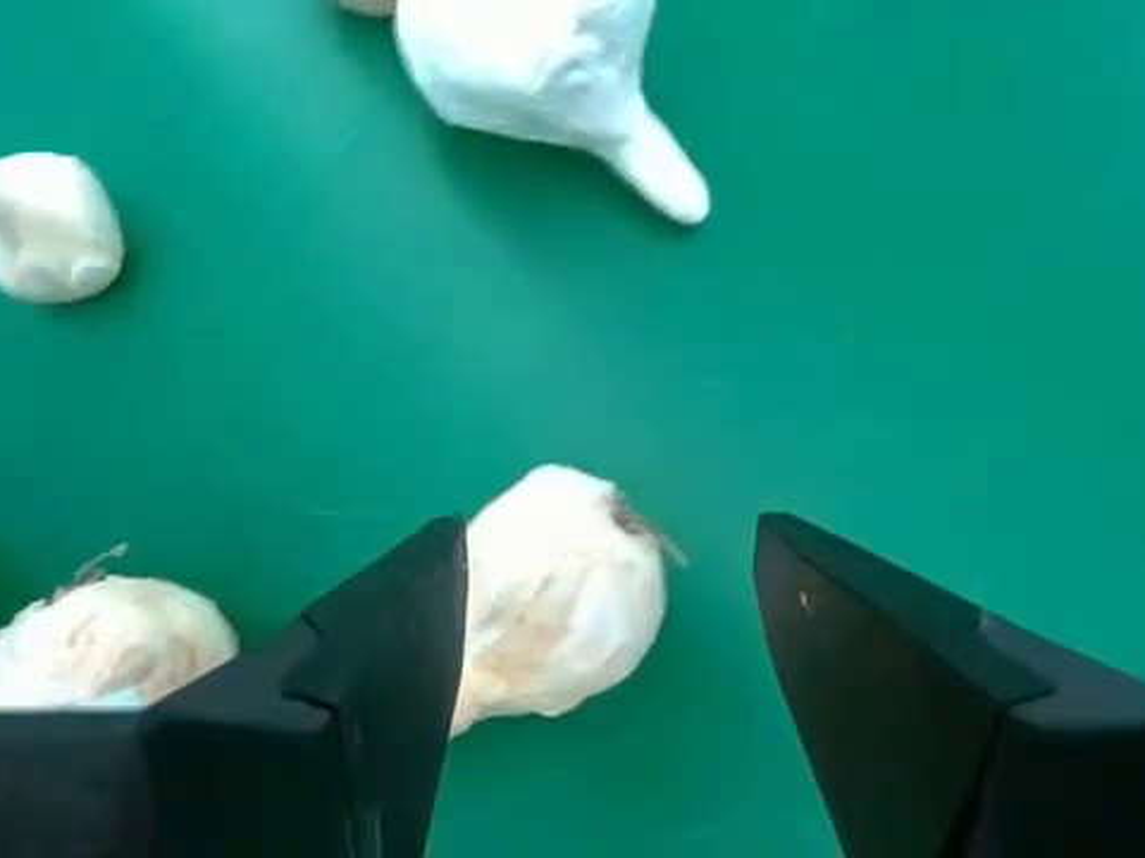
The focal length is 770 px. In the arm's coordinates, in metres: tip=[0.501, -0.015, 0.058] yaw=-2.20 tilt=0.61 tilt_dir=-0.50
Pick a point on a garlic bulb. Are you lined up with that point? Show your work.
Garlic bulb: pixel (559, 592)
Spot straight below the gripper: (597, 563)
Gap right in the image ≈ -0.006 m
Gap up in the image ≈ -0.004 m
Image right, in the arm's axes = (cos(yaw), sin(yaw)) = (cos(-2.20), sin(-2.20)) = (-0.589, -0.808)
Image up, in the arm's axes = (-sin(yaw), cos(yaw)) = (0.808, -0.589)
Move = gap right × image right + gap up × image up = -0.006 × (-0.589, -0.808) + (-0.004) × (0.808, -0.589) = (0.000, 0.007) m
New position = tip + move = (0.501, -0.015) + (0.000, 0.007) = (0.501, -0.008) m
Length of the move = √(0.000² + 0.007²) = 0.007 m
Lined up (within 0.02 m)? 0.007 < 0.02, so yes
